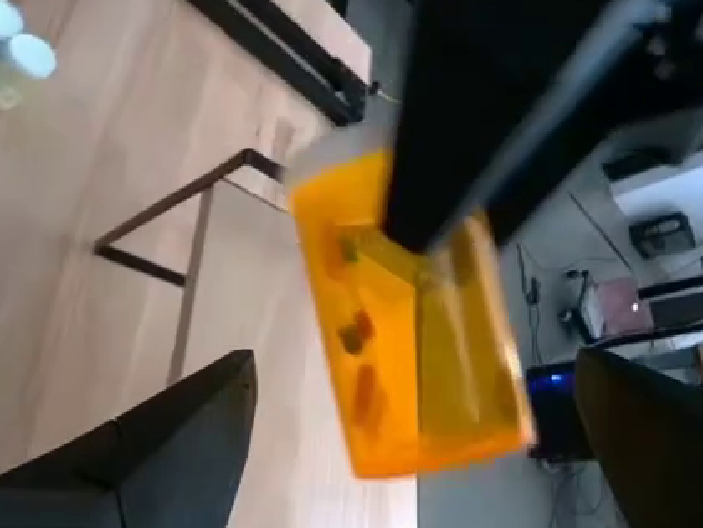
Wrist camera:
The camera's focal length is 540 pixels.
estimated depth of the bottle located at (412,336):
12 cm
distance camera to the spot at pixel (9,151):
38 cm
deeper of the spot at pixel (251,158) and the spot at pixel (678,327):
the spot at pixel (678,327)
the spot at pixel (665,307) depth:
353 cm
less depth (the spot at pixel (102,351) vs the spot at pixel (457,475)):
the spot at pixel (102,351)
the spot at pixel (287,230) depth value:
35 cm
